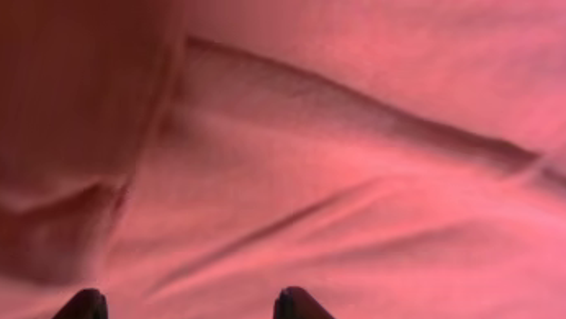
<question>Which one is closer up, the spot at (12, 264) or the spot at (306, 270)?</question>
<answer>the spot at (12, 264)</answer>
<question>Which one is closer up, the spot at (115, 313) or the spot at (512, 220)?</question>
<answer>the spot at (115, 313)</answer>
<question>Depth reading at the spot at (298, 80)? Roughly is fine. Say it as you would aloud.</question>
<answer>fourteen centimetres</answer>
